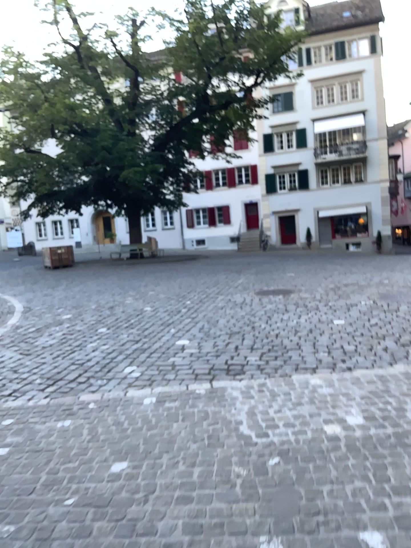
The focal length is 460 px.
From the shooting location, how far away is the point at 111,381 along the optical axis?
4289 mm

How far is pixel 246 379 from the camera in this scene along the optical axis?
4.11 metres

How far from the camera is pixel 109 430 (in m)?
3.16

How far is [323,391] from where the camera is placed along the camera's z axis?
3646mm

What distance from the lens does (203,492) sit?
2.34 m

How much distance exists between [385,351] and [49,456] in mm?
2967

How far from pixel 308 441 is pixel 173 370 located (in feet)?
6.22

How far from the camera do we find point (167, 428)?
3139 millimetres

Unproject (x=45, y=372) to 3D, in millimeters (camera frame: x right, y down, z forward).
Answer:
(-1621, 1061, 4664)

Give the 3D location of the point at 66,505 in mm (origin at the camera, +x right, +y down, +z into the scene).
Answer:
(-692, 1187, 2299)

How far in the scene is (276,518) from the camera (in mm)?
2105

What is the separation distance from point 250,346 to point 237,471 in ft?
7.88

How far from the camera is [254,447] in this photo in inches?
109

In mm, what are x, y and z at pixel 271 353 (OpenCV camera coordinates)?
(678, 859, 4629)

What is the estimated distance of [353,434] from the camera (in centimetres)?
287

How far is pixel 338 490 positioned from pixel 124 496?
3.54 ft
